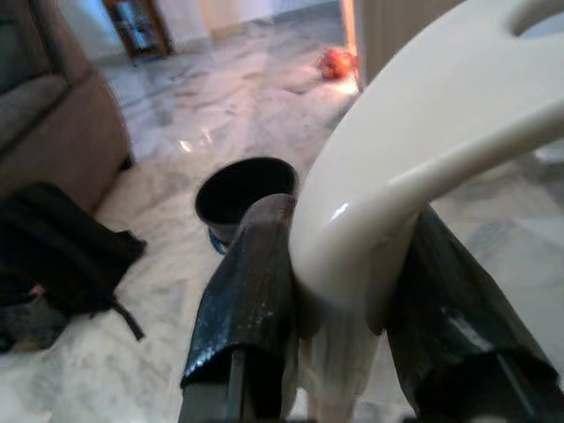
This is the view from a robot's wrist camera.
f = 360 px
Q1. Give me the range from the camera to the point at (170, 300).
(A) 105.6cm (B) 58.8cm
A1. (A)

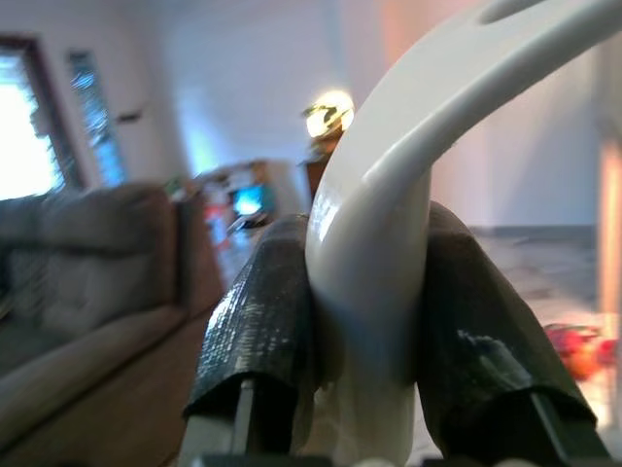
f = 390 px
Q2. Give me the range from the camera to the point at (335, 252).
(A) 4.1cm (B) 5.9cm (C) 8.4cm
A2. (B)

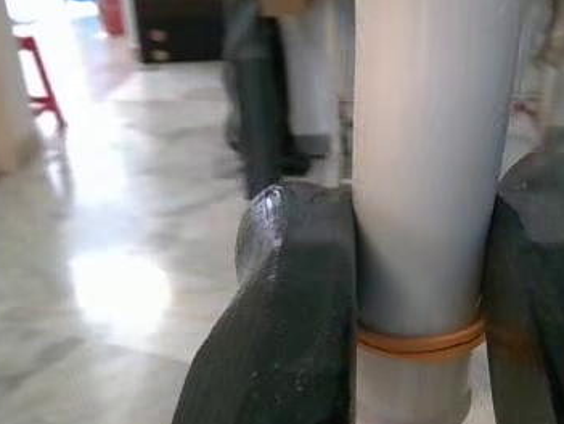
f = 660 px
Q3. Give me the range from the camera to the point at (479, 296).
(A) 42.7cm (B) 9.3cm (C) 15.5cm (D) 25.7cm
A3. (B)

